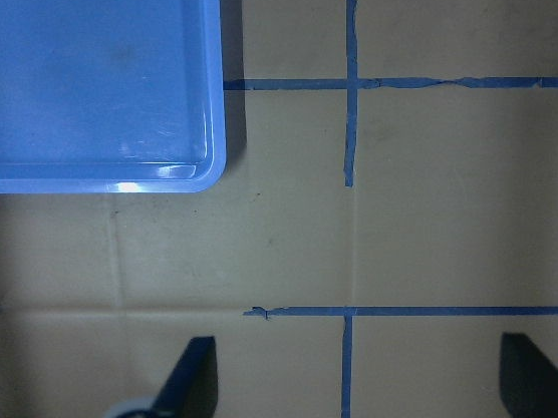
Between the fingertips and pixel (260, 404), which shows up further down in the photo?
In the photo, pixel (260, 404) appears further down.
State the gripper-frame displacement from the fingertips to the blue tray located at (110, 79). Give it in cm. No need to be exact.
Approximately 22 cm left, 12 cm up and 30 cm forward.
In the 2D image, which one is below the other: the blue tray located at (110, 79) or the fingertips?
The fingertips appear below the blue tray located at (110, 79) in the 2D image.
